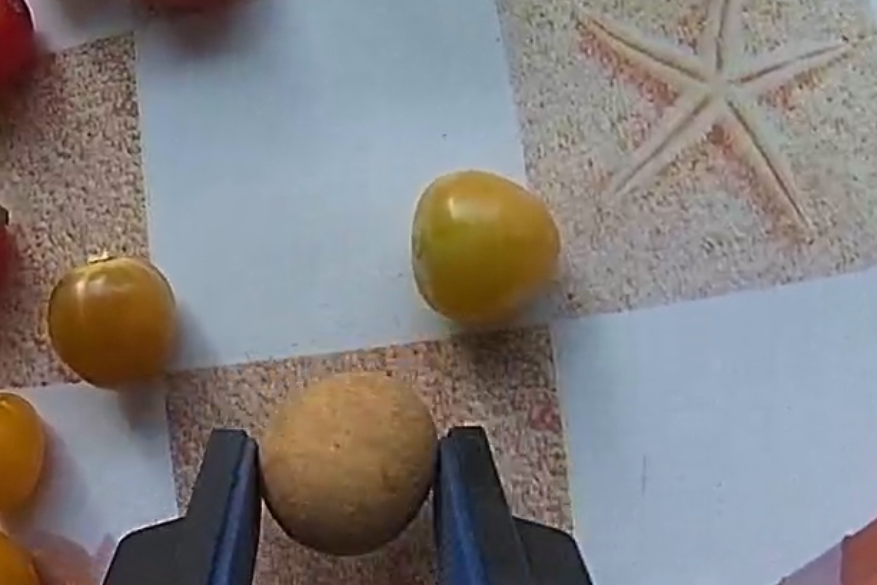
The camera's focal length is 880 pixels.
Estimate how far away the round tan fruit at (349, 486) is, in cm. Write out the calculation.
Actual size ≈ 2.5 cm
Opposite edges: (349, 371), (349, 557)
Size in the image = 557 - 371 = 186 px
Distance = focal length · actual size / size in the image = 880 · 2.5 / 186 = 11.8 cm
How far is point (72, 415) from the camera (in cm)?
15.0
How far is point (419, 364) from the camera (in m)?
0.138
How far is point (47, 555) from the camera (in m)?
0.148
